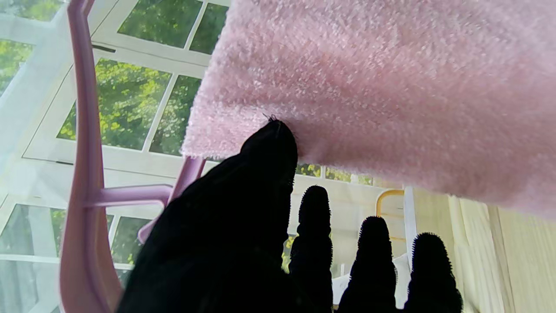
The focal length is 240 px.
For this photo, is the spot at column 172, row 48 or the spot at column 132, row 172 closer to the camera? the spot at column 132, row 172
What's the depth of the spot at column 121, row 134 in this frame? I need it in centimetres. about 51.6 cm
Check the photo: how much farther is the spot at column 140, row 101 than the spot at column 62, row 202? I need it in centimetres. about 11.6 cm
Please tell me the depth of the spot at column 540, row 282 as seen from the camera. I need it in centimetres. about 23.6 cm
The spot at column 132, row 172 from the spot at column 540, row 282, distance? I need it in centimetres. about 64.2 cm
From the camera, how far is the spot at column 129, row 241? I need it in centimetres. about 46.8 cm
